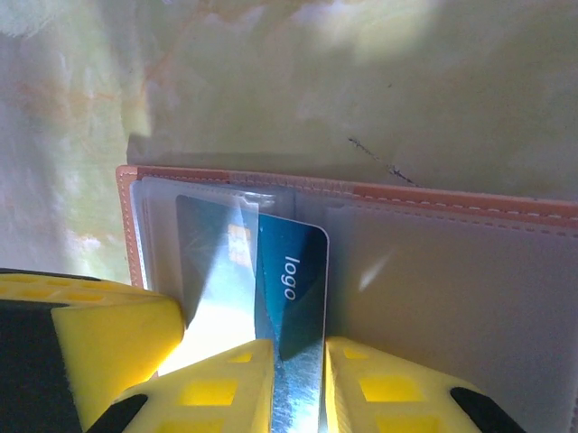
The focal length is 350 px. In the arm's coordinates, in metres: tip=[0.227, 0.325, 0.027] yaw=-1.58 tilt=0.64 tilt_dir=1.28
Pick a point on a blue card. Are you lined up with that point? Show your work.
Blue card: at (292, 271)
Where the gripper would land if lowered vertically: (304, 348)
Error right in the image ≈ -0.003 m
Error up in the image ≈ 0.022 m
Image right, in the arm's axes = (cos(yaw), sin(yaw)) = (cos(-1.58), sin(-1.58)) = (-0.009, -1.000)
Image up, in the arm's axes = (-sin(yaw), cos(yaw)) = (1.000, -0.009)
Move = error right · image right + error up · image up = -0.003 · (-0.009, -1.000) + 0.022 · (1.000, -0.009) = (0.022, 0.003) m
Target = tip + move = (0.227, 0.325) + (0.022, 0.003) = (0.249, 0.328) m
Length of the move = √(0.022² + 0.003²) = 0.022 m
Lined up (within 0.02 m)? 0.022 ≥ 0.02, so no
